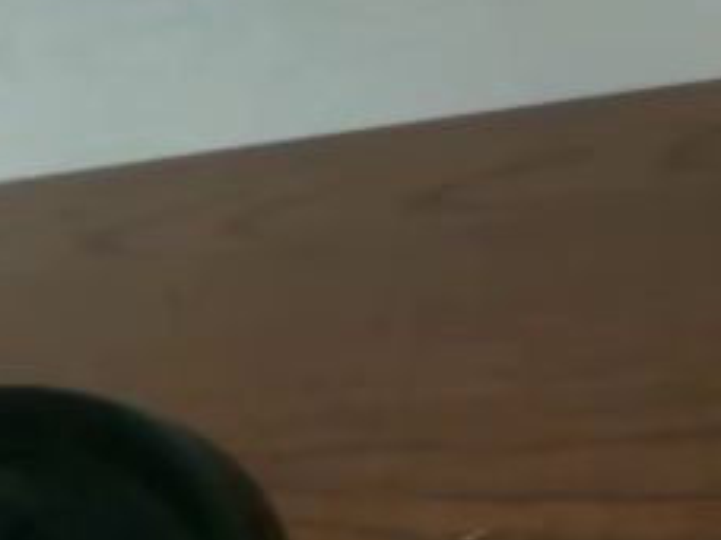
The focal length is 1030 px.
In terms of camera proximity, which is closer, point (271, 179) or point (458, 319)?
point (458, 319)

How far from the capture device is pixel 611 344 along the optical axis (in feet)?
1.312

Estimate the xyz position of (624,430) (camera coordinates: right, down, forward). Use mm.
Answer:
(93, 56, 359)

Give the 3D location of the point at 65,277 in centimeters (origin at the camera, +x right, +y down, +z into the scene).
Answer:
(-15.9, 0.4, 57.3)

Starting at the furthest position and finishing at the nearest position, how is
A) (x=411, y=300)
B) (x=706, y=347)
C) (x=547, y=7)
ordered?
(x=547, y=7), (x=411, y=300), (x=706, y=347)

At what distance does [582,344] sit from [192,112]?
339 millimetres

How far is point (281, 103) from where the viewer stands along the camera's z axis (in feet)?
2.083

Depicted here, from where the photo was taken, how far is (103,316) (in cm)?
52.8

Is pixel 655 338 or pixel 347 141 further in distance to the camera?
pixel 347 141

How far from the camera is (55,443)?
1.373 feet

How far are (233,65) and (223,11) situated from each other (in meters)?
0.034

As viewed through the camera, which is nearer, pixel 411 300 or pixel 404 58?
pixel 411 300

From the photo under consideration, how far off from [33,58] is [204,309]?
0.816ft

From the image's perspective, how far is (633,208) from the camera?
48.0 centimetres

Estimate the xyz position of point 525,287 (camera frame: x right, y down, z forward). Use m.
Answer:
(0.073, 0.007, 0.450)

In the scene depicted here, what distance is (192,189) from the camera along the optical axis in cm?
62.9

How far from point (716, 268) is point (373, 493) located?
174 mm

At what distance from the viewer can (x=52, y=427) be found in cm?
42.5

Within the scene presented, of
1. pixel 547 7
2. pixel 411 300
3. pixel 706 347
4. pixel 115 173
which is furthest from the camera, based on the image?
pixel 115 173

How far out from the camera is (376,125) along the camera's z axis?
630mm

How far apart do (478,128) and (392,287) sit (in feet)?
0.524

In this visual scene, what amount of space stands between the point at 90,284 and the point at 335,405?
0.655ft

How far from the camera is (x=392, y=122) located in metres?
0.626
